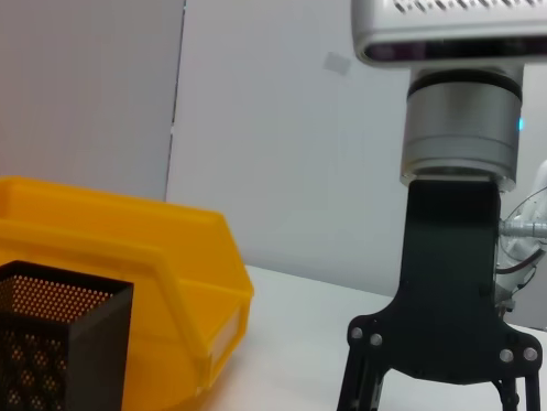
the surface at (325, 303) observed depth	0.740 m
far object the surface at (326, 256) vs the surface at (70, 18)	the surface at (326, 256)
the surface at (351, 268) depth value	0.849 m
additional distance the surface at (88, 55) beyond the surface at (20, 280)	0.281 m
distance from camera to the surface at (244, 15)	0.830 m
